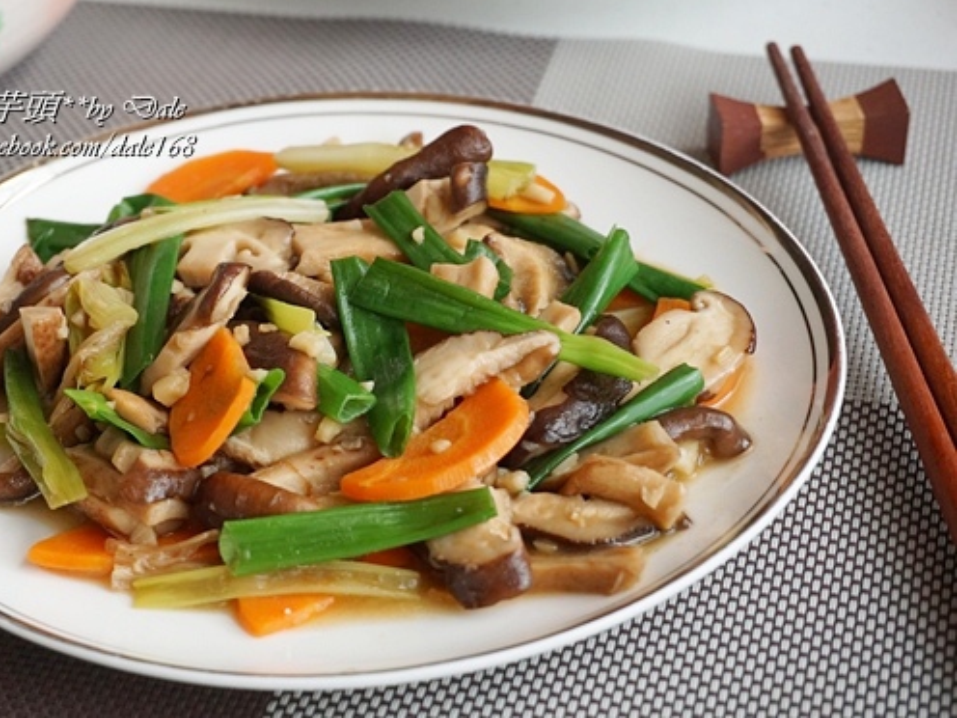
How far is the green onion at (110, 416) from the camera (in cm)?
48.2
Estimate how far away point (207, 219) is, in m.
0.54
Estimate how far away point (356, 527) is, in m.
0.45
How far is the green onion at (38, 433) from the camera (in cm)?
50.7
